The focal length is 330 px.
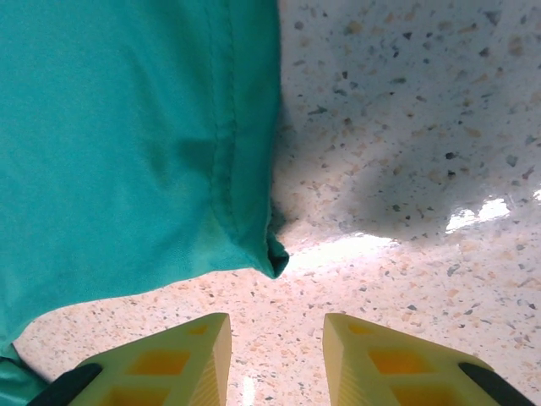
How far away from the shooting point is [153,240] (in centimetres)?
14.0

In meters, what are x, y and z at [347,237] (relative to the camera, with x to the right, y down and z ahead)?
(0.026, 0.010, 0.112)

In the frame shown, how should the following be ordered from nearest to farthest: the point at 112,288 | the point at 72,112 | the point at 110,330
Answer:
the point at 72,112
the point at 112,288
the point at 110,330

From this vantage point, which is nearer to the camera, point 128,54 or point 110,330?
point 128,54

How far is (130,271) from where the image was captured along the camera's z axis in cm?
15.5

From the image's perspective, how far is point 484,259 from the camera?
0.099m

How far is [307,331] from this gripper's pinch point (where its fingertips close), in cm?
5.3

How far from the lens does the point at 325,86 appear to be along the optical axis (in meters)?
0.091

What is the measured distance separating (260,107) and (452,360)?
7.9 centimetres

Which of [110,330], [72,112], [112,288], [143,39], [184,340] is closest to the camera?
[184,340]

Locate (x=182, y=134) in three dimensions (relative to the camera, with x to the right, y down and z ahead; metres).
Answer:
(-0.030, -0.024, 0.112)

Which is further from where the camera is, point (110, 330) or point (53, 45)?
point (110, 330)

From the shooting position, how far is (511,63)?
7.5 centimetres

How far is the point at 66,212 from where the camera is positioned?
15.5 centimetres

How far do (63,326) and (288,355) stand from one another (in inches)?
6.35

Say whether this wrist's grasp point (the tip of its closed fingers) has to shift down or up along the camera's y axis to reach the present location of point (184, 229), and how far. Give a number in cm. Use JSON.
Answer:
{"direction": "up", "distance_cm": 2.5}

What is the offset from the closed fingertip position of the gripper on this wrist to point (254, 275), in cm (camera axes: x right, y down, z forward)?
(-0.8, -0.6, 4.3)

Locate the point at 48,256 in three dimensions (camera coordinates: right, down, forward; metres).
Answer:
(-0.121, 0.027, 0.177)

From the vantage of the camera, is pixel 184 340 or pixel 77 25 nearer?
pixel 184 340

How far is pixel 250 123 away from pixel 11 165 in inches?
4.90

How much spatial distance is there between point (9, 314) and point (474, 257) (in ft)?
0.912

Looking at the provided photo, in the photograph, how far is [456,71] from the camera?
79 mm

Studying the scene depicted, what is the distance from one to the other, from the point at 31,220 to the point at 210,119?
12.6 centimetres

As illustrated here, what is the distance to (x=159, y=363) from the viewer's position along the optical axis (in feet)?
0.235

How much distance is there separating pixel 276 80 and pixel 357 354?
0.073 m

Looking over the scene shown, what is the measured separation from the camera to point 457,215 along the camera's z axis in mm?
96

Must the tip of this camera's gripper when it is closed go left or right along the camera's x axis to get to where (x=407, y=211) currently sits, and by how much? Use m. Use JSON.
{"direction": "right", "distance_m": 0.040}
